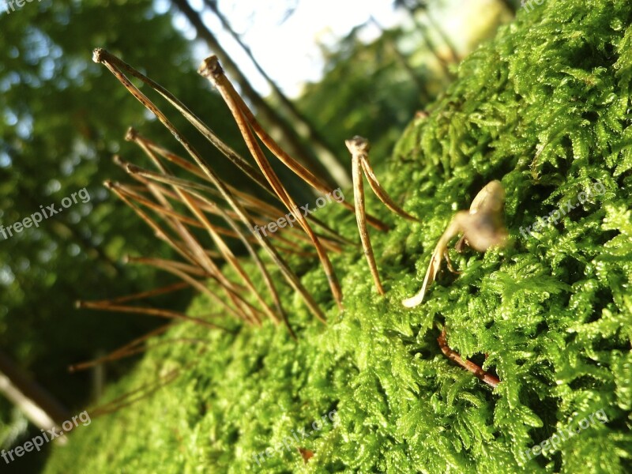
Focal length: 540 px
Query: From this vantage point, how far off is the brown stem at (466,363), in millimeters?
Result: 74
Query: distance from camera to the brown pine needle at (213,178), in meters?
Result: 0.076
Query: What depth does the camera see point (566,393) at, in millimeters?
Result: 64
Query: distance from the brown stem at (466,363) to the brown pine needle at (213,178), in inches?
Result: 1.7
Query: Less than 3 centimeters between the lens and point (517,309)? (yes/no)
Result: no
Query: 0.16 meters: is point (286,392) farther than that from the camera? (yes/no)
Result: no
